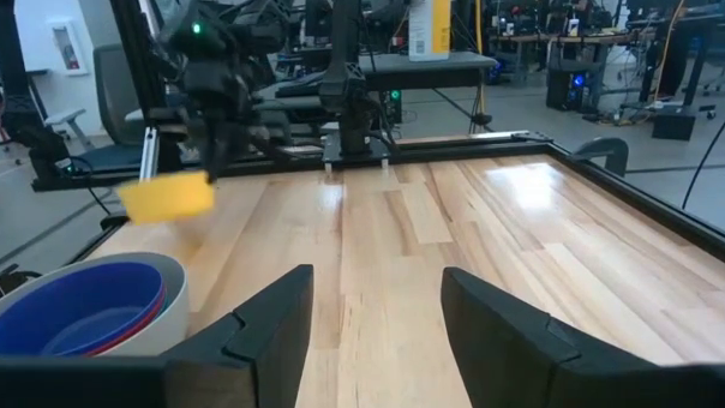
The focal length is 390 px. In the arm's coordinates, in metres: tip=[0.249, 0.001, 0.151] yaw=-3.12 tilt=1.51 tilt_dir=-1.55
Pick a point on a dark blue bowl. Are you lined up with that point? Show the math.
Dark blue bowl: at (82, 300)
Where the gripper would land, going straight down: below the picture
Gap right in the picture: about -0.272 m
Gap up in the picture: about 0.203 m
Picture right, in the arm's axes = (cos(yaw), sin(yaw)) = (cos(-3.12), sin(-3.12)) = (-1.000, -0.022)
Picture up, in the arm's axes = (-sin(yaw), cos(yaw)) = (0.022, -1.000)
Move = gap right * picture right + gap up * picture up = -0.272 * (-1.000, -0.022) + 0.203 * (0.022, -1.000) = (0.276, -0.197) m
Goal = tip + move = (0.249, 0.001) + (0.276, -0.197) = (0.525, -0.196) m
Length of the move = sqrt(0.276^2 + (-0.197)^2) = 0.339 m
Lined up (within 0.02 m)? 0.339 >= 0.02, so no
